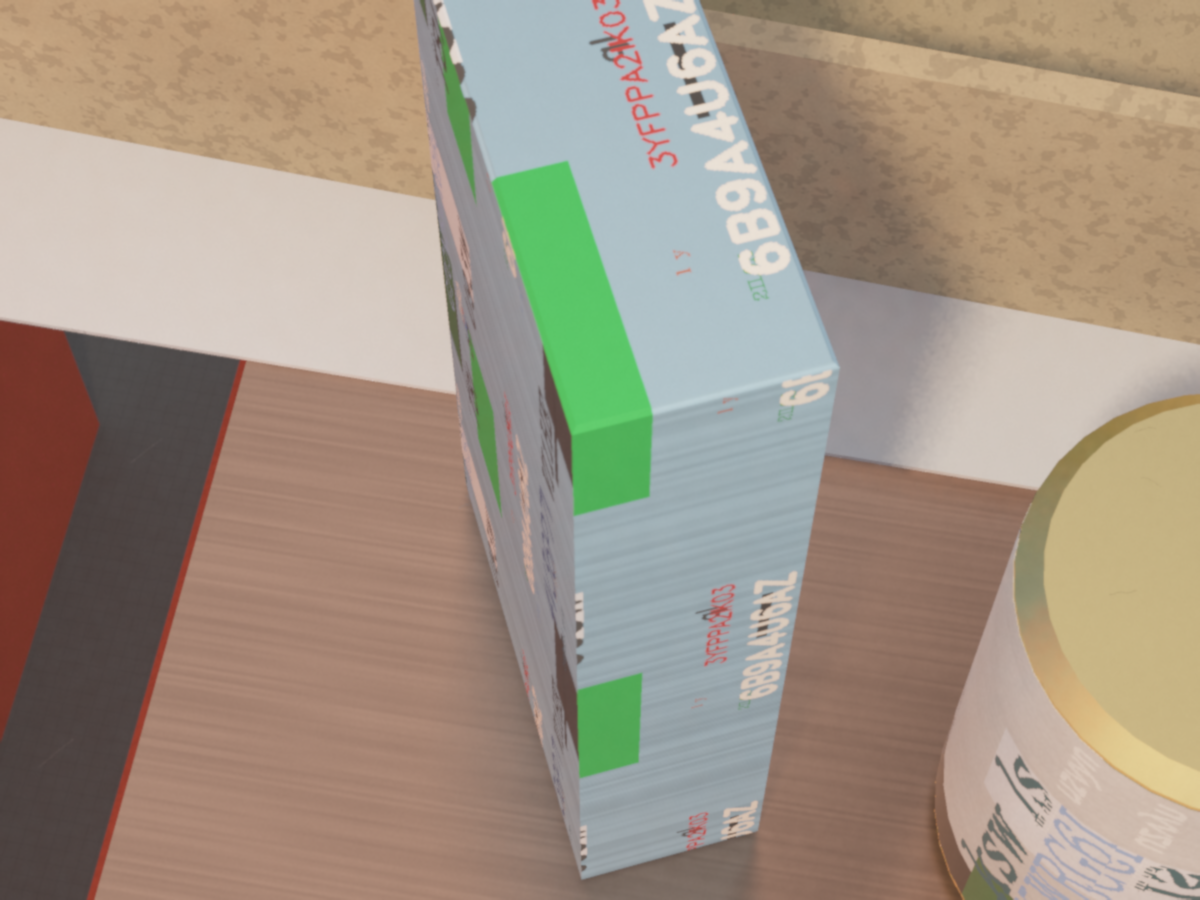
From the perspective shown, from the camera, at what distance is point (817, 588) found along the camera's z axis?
1.626 ft

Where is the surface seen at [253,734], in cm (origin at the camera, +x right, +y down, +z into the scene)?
(-6.9, 5.7, 48.1)

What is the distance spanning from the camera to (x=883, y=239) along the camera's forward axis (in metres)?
0.513

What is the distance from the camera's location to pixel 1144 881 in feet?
1.293

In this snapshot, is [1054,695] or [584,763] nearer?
[1054,695]

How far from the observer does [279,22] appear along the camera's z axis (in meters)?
0.493

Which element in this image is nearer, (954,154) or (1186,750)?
(1186,750)

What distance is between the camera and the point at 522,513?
1.304 feet

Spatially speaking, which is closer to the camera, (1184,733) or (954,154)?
(1184,733)

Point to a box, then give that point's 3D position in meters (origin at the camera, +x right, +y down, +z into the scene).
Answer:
[627,400], at (0.004, -0.006, 0.306)

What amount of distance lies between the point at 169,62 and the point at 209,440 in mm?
904

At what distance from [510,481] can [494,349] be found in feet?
0.118

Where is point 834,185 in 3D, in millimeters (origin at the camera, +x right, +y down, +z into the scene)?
(49, -55, 500)

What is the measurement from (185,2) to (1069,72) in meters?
0.202

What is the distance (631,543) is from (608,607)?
0.066 feet

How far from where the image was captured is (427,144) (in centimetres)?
52.0

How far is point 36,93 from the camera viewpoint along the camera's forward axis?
0.537m

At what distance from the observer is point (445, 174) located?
15.07 inches
